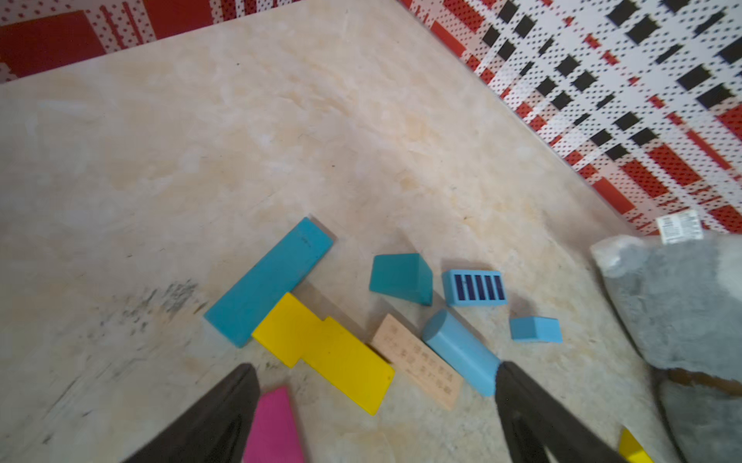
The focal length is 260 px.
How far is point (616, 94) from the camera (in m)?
0.35
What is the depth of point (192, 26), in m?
0.30
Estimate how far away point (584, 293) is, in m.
0.30
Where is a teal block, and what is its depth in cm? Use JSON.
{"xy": [400, 274], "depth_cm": 20.5}
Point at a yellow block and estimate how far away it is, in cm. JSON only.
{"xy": [287, 330], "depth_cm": 15.5}
